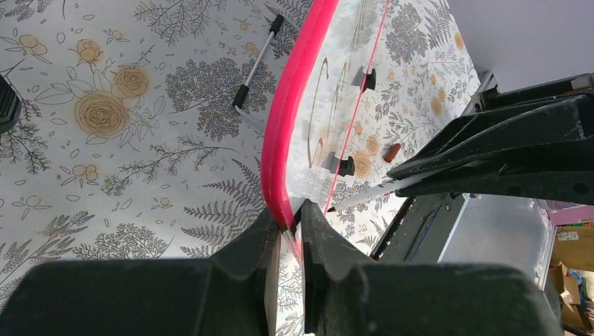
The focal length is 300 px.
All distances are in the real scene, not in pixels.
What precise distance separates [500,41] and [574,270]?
2747 millimetres

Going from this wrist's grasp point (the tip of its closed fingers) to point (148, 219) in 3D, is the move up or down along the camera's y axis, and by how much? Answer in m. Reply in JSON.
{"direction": "down", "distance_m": 0.025}

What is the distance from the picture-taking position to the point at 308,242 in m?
0.09

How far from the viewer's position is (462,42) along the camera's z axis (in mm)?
701

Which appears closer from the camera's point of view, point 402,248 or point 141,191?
point 141,191

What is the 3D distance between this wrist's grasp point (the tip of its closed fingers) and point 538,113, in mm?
148

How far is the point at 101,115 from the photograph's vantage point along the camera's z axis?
0.26 m

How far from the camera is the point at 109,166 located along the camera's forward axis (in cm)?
25.8

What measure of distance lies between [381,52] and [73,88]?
43.8 cm

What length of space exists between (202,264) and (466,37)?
90.9 cm

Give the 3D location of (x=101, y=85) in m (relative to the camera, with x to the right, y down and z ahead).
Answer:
(-0.173, -0.075, 0.261)

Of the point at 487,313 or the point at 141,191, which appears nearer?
the point at 487,313

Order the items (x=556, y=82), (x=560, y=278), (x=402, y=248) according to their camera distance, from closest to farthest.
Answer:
1. (x=556, y=82)
2. (x=402, y=248)
3. (x=560, y=278)

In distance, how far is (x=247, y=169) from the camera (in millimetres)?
336

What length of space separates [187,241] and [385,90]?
38.8cm

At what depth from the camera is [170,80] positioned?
0.972ft

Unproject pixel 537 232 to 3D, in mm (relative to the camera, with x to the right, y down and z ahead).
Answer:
(685, 174, 853)

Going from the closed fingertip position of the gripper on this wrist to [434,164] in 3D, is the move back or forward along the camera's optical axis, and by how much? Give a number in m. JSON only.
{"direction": "forward", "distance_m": 0.067}

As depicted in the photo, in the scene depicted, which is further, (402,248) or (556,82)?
(402,248)

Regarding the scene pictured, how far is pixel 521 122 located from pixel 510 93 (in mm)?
52

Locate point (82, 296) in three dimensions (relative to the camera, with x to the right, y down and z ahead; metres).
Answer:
(-0.023, 0.013, 0.031)

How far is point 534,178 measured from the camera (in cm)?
18.0

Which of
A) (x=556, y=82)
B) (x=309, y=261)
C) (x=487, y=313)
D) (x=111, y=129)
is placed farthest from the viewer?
(x=111, y=129)

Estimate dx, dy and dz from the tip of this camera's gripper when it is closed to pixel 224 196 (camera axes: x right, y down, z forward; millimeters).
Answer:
(-76, 8, 168)

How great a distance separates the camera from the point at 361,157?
0.45 metres

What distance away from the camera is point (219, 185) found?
12.41 inches

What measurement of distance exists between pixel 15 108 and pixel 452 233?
638mm
